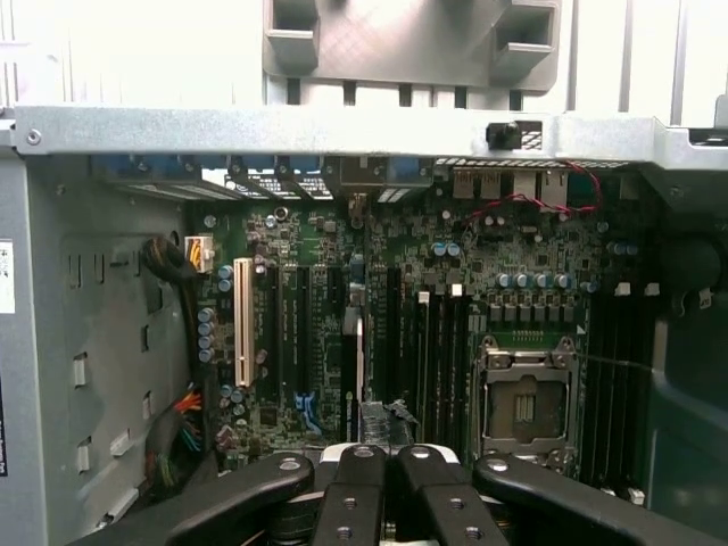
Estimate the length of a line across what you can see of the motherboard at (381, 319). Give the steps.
True span ≈ 27.2 cm
Edges: (198, 318), (589, 322)
Span in pixels = √((589 - 198)² + (322 - 318)²) = 391 px
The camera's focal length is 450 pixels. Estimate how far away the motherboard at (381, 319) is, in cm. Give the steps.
Depth = focal length · true span / span in pixels = 450 · 27.2 / 391 = 31.3 cm
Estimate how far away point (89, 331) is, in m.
0.198
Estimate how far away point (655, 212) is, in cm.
30.8
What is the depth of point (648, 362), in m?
0.317
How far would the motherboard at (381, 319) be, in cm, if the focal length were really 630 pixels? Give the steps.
Depth = focal length · true span / span in pixels = 630 · 27.2 / 391 = 43.8 cm
